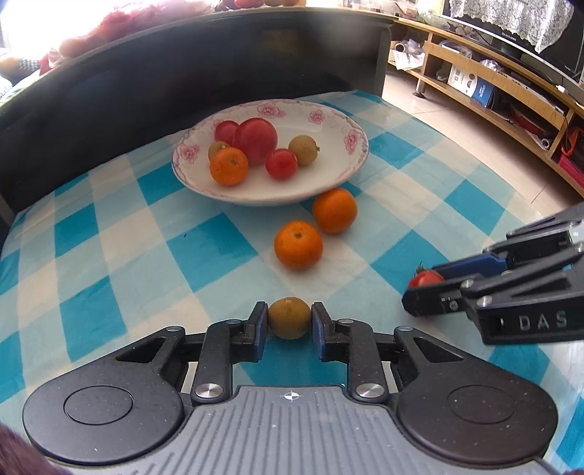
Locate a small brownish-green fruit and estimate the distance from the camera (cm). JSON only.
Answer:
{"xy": [289, 316], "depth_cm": 13.9}

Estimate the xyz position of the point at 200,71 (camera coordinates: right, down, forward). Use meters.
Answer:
(-0.108, -0.208, 0.258)

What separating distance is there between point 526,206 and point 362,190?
19.8 centimetres

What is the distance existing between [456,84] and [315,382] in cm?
134.0

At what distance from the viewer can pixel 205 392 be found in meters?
0.061

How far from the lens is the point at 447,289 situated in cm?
12.3

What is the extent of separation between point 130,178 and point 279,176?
0.557 feet

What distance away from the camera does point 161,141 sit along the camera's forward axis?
293 mm

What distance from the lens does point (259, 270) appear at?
18.8 cm

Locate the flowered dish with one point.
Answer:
(328, 175)

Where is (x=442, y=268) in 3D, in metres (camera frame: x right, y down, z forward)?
(0.097, 0.013, 0.158)

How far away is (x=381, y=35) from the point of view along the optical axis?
321mm

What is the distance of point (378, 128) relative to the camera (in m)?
0.304

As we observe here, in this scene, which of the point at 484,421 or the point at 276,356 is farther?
the point at 276,356

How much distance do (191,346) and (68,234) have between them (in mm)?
221

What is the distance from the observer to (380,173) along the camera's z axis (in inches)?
9.89

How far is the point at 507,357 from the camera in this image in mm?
138

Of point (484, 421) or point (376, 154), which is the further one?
point (376, 154)

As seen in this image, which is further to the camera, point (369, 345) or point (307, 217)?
point (307, 217)
